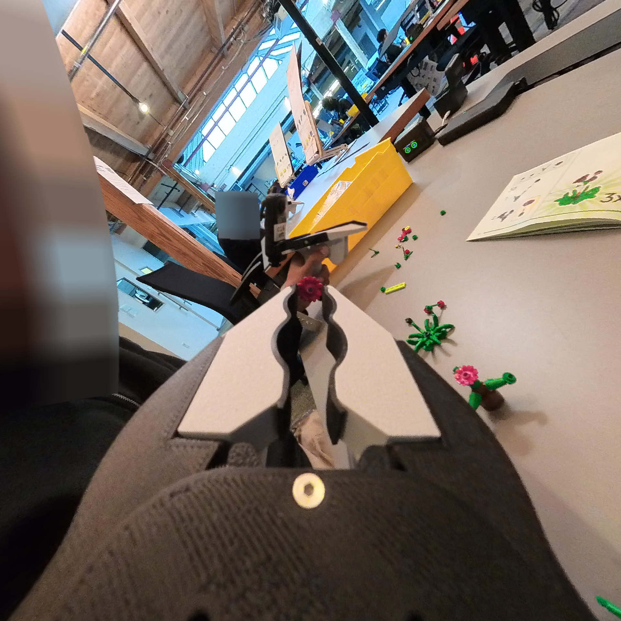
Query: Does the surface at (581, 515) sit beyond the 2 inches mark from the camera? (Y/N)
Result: Y
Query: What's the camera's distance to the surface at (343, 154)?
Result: 134.9 centimeters
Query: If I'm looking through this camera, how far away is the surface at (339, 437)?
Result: 7.7 centimeters
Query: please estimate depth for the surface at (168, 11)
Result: 361.4 centimeters
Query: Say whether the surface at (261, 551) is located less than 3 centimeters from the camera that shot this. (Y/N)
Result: N
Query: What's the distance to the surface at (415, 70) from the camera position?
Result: 276.7 centimeters
